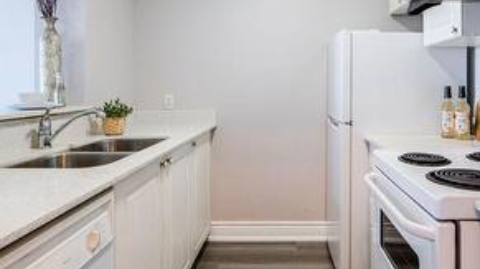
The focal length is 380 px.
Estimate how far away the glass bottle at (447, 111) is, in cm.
203.3
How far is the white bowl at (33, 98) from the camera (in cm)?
187.0
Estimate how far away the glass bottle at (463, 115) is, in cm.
196.3
